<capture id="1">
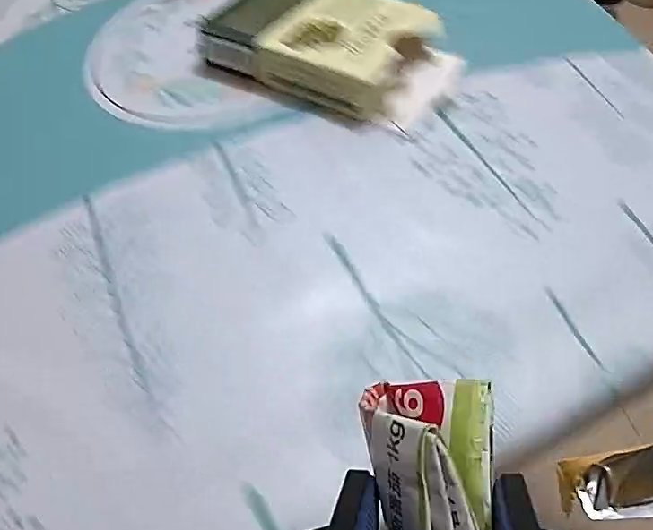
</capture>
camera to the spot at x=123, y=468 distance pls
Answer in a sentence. The distance from the camera to the spot at x=123, y=468 is 215 mm.
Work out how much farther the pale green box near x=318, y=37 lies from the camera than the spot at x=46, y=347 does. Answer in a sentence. How much farther the pale green box near x=318, y=37 is than the spot at x=46, y=347 from the camera: 74 mm.
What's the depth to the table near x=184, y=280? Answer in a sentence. The camera sees the table near x=184, y=280 at a depth of 262 mm.
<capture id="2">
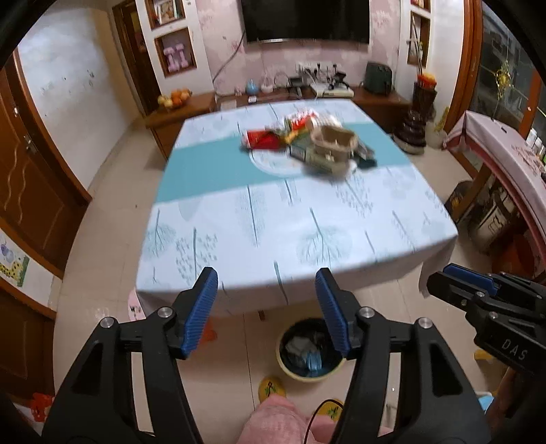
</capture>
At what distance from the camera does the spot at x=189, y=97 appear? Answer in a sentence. The z-distance from the camera to the spot at x=189, y=97 is 1314 mm.
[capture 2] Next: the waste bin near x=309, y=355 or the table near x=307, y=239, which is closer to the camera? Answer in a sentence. For the waste bin near x=309, y=355 versus the table near x=307, y=239, closer to the camera is the table.
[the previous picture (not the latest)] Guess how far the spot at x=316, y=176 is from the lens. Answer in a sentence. The distance between the camera and the spot at x=316, y=176 comes out to 295 mm.
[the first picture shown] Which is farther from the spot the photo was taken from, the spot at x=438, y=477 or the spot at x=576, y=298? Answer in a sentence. Between the spot at x=576, y=298 and the spot at x=438, y=477, the one that lies farther from the camera is the spot at x=576, y=298.
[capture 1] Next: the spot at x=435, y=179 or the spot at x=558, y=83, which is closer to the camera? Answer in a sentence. Of the spot at x=558, y=83 and the spot at x=435, y=179, the one nearer the lens is the spot at x=435, y=179.
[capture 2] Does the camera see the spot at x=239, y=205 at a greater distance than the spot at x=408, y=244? yes
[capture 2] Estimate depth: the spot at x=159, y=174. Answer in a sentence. The spot at x=159, y=174 lies at roughly 1621 mm from the camera.
